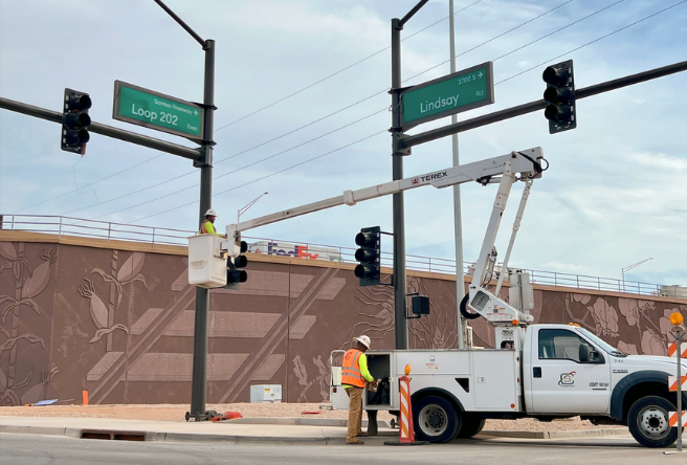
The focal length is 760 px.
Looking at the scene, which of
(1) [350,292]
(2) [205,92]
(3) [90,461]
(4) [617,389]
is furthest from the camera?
(1) [350,292]

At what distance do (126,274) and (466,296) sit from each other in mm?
16921

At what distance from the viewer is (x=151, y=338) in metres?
28.2

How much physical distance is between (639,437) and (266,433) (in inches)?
267

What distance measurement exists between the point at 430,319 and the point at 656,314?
1782 centimetres

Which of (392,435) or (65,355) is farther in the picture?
(65,355)

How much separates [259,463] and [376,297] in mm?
24125

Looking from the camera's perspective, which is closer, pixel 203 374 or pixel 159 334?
pixel 203 374

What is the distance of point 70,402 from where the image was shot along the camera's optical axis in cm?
2645

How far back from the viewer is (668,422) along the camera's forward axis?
41.4 ft

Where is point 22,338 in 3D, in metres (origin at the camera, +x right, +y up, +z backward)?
(-11.12, -3.68, -26.25)

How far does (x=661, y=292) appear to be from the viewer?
165 feet

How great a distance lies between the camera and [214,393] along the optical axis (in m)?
29.4

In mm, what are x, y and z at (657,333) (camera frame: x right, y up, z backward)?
(18862, -6077, -45562)

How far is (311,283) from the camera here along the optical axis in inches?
1268

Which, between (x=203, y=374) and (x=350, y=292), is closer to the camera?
(x=203, y=374)

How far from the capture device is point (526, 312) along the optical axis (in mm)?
15492

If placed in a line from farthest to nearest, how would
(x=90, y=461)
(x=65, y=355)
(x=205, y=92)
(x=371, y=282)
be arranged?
(x=65, y=355)
(x=205, y=92)
(x=371, y=282)
(x=90, y=461)

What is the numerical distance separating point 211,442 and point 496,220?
684 centimetres

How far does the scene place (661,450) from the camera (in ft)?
40.0

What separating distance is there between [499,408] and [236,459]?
5229 mm

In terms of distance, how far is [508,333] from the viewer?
1438 cm

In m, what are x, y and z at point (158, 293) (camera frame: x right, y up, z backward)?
(-7.00, -2.32, -28.70)
